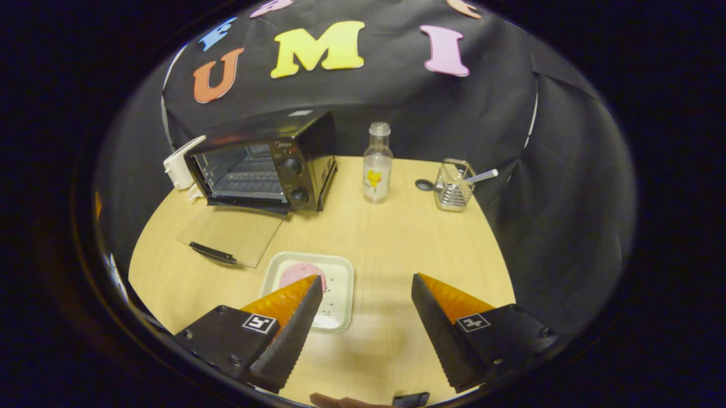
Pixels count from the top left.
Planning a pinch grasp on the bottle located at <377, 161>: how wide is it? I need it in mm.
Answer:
63 mm
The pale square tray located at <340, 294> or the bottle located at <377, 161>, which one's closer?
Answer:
The pale square tray
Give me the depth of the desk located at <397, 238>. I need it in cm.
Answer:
38.1 cm
